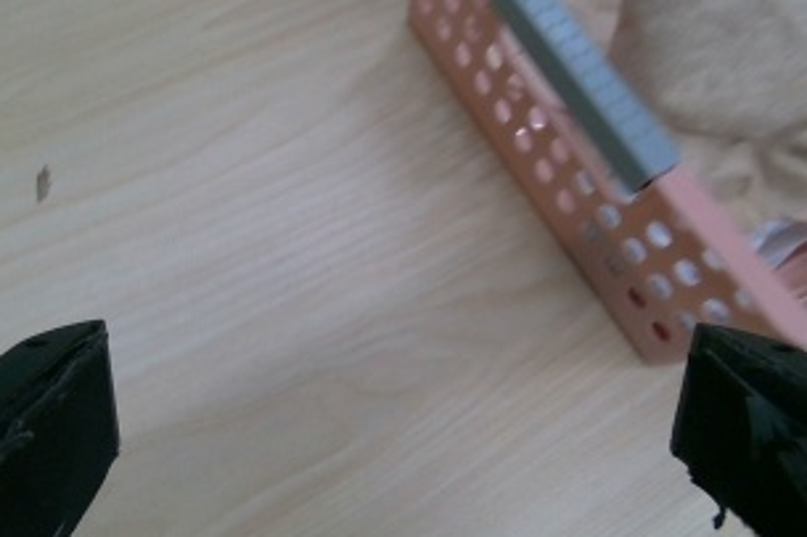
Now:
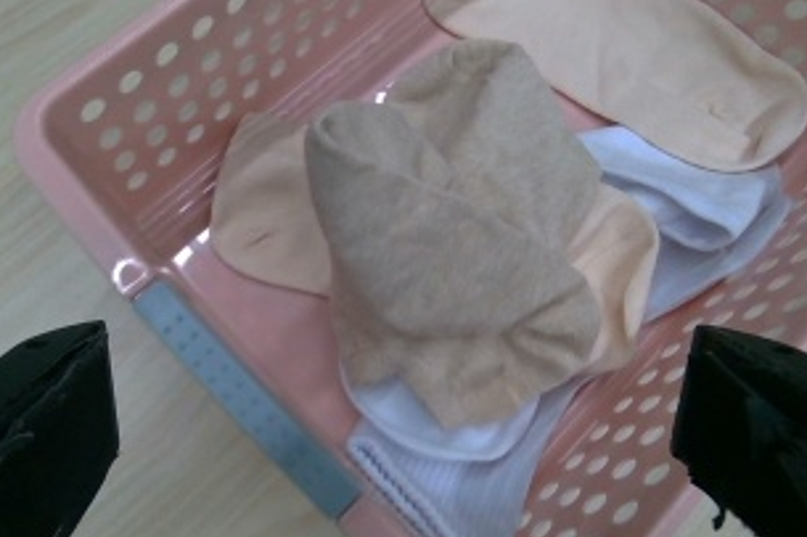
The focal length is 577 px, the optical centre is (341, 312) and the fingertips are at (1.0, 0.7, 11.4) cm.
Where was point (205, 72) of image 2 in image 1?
out of view
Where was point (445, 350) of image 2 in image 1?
[703, 152]
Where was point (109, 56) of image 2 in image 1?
out of view
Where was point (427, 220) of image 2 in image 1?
[739, 2]
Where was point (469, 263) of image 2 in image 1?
[761, 58]
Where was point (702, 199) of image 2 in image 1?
out of view
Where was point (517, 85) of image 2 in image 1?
out of view
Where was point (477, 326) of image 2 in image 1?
[750, 121]
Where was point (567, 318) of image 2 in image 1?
out of view
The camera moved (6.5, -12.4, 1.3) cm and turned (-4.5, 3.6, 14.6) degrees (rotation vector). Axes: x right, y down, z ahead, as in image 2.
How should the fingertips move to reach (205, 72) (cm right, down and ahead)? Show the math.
In image 1: out of view, so can't triangulate
Estimated depth ≈ 20.6 cm
Right of the camera = (x - centre x) · depth / focal length = (205 - 341) · 20.6 / 577 = -4.9 cm
Down from the camera = (y - centre y) · depth / focal length = (72 - 312) · 20.6 / 577 = -8.6 cm
Offset = (right, down, depth) - fingertips = (-4.9, -8.6, 20.6) - (1.0, 0.7, 11.4) = (-5.9, -9.3, 9.2) cm
Between the fingers? no
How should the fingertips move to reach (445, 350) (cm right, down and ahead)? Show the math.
In image 1: (703, 152)
Lens distortion: small
Without the rotation = (703, 152) rotated by (4.5, -3.6, -14.6) degrees = (608, 27)
Shift in y = 27 - 350 = -323 px
Pixels from centre = 27 - 312 = -285 px
Depth = (focal length · move down - pixels from centre · move ahead) / shift = (577 · (-12.4) - (-285) · 1.3) / (-323) = (-7154.8 - (-370.5)) / (-323) = -6784.3 / (-323) = 21.0 cm
Right of the camera = (x - centre x) · depth / focal length = (445 - 341) · 21.0 / 577 = 3.8 cm
Down from the camera = (y - centre y) · depth / focal length = (350 - 312) · 21.0 / 577 = 1.4 cm
Offset = (right, down, depth) - fingertips = (3.8, 1.4, 21.0) - (1.0, 0.7, 11.4) = (2.8, 0.7, 9.6) cm
Between the fingers? no
